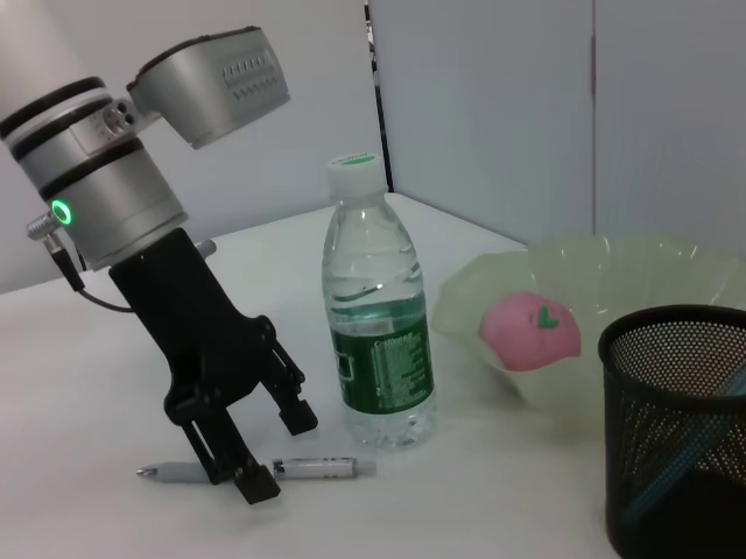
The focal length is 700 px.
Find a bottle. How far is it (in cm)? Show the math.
Location: (374, 294)
Endpoints: (357, 155), (392, 447)
Apparent span = sqrt((392 - 357)^2 + (447 - 155)^2) = 294 px
Physical span: about 17.9 cm
Distance from the camera = focal length * physical span / apparent span = 700 * 17.9 / 294 = 42.6 cm
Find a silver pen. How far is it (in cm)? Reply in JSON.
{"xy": [296, 468], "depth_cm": 42.3}
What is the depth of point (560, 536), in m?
0.36
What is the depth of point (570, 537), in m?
0.36
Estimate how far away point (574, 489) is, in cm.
38.8
